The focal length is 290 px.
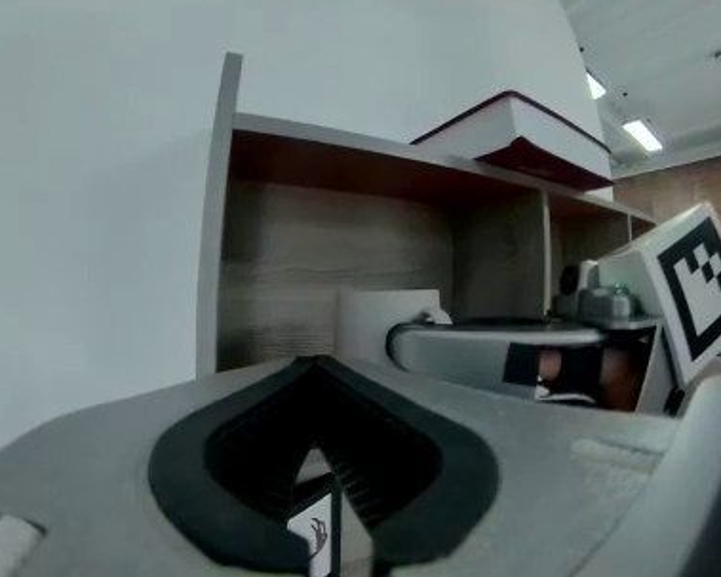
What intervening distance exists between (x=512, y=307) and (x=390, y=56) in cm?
36.8

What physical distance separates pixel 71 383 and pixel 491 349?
36.4 cm

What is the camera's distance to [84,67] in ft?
0.541

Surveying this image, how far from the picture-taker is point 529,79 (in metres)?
0.467

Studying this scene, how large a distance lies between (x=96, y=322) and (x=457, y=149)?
38.8cm

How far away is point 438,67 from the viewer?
360mm

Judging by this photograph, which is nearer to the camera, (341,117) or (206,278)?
(206,278)

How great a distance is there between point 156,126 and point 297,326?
0.262 meters

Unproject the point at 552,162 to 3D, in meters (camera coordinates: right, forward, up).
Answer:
(0.173, 0.217, 0.101)

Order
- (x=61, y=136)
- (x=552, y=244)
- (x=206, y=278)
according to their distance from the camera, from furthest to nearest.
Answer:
(x=552, y=244)
(x=61, y=136)
(x=206, y=278)

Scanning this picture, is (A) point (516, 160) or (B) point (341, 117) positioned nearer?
(A) point (516, 160)

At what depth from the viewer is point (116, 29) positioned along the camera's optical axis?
0.169m

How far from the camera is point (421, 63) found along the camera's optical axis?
34.6cm

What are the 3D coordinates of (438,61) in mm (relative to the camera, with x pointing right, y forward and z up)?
(136, 360, 346)

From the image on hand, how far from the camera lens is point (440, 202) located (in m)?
0.356

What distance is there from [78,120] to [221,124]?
0.225m

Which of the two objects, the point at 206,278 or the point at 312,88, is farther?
the point at 312,88

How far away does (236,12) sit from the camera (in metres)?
0.227

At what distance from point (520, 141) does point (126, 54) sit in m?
0.406

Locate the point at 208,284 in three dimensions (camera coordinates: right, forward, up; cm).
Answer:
(-8.2, 14.4, -0.1)

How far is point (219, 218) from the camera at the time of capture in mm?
141

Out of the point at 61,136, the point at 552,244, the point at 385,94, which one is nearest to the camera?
the point at 61,136

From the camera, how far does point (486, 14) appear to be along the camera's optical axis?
409mm
